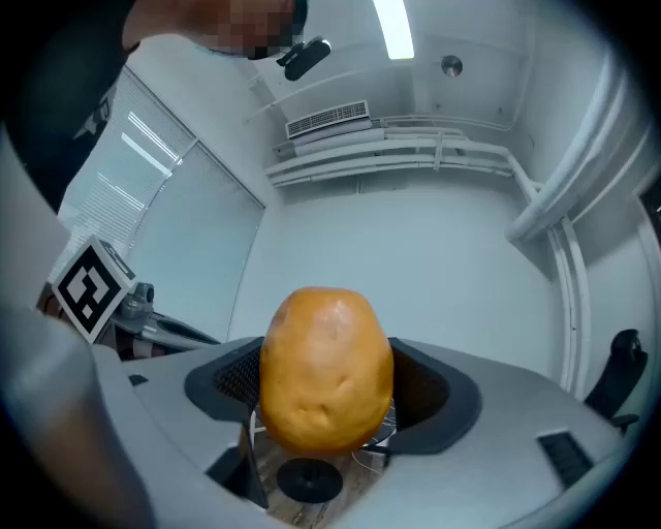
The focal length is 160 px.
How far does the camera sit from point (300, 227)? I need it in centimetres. Maybe 192.9 cm.
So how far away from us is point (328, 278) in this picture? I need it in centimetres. The camera is 154.5 cm from point (328, 278).
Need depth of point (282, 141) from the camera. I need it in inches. It's about 78.8 in away.
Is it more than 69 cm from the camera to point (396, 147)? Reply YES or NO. YES
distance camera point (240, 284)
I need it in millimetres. 1550 mm, roughly.
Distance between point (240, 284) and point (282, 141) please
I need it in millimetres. ~2181 mm
